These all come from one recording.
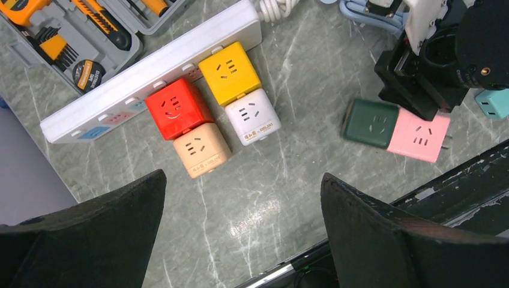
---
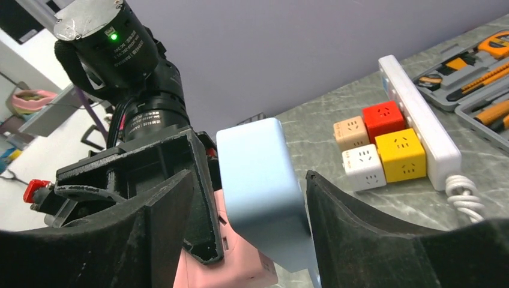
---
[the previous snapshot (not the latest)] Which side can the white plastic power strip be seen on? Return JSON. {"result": "left"}
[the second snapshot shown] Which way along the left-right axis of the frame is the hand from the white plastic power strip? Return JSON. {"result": "left"}
